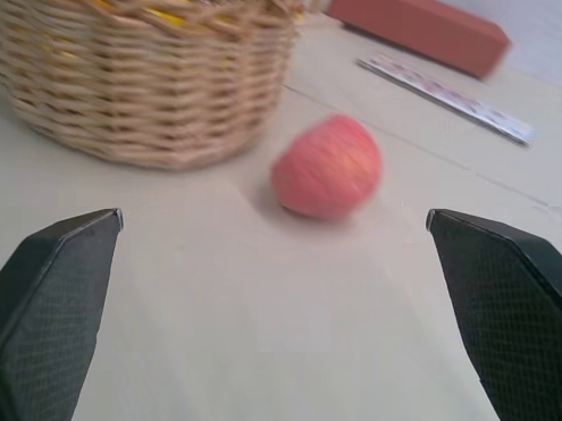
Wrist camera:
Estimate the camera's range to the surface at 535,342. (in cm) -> 7 cm
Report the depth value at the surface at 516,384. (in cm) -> 7 cm
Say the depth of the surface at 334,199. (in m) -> 0.26 m
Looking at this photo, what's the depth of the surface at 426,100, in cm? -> 49 cm
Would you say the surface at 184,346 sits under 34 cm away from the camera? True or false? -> true
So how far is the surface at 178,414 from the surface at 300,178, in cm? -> 14 cm
